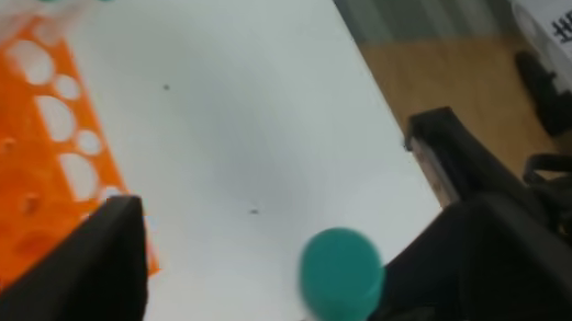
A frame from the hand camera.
* **L/R offset to the rack near x=7, y=162:** left 15.6 cm
* **the rack near x=7, y=162 observed depth:** 36.8 cm
